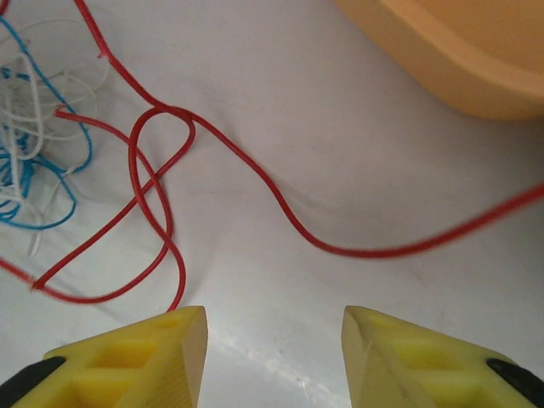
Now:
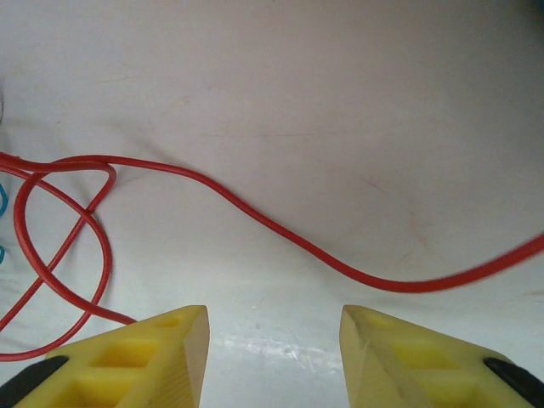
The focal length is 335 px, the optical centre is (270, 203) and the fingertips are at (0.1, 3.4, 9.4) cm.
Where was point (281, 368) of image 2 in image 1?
[288, 391]
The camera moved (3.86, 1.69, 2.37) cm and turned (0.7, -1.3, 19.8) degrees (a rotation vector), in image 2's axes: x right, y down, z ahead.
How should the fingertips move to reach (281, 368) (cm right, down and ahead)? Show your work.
Same point in image 1: (288, 391)
Lens distortion: small
Without the rotation = (288, 391) rotated by (-0.7, 1.3, -19.8) degrees = (360, 378)
Parallax in x = 360 - 281 = 79 px
Pixels from centre = 360 - 270 = 90 px
Depth = (focal length * move right - pixels from centre * move ahead) / parallax = (335 * 3.86 - 90 * 2.37) / 79 = (1293.1 - 213.3) / 79 = 1079.8 / 79 = 13.7 cm
Right of the camera = (x - centre x) * depth / focal length = (281 - 270) * 13.7 / 335 = 0.4 cm
Down from the camera = (y - centre y) * depth / focal length = (368 - 203) * 13.7 / 335 = 6.7 cm
From the fingertips = (right, down, depth) - fingertips = (0.4, 6.7, 13.7) - (0.1, 3.4, 9.4) = (0.3, 3.3, 4.3) cm
Between the fingers? no
